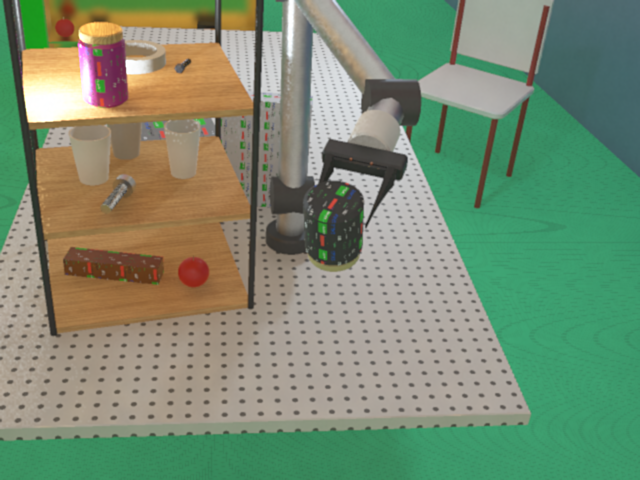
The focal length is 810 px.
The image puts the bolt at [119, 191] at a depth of 1.4 meters.
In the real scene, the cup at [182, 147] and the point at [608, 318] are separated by 2.0 meters, point to point.
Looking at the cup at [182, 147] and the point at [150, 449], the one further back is the point at [150, 449].
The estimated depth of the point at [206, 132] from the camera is 2.1 meters.
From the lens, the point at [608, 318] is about 3.0 meters away.
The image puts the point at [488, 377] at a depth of 1.4 meters.
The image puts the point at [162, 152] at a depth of 1.6 meters.
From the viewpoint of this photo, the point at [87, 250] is 1.6 meters away.
